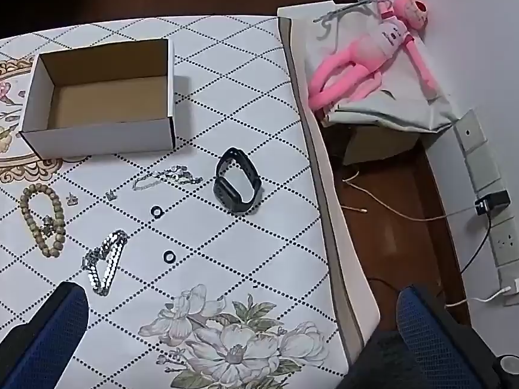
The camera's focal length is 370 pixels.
Side to side, the width of the black wristband is about 5.7cm.
In this image, the depth of the pink plush toy at (360, 63) is roughly 85.7cm.
The distance between the camera and the black wristband comes out to 41.0cm.
The actual distance between the box at (103, 98) and the black wristband at (227, 193) is close to 21.4cm.
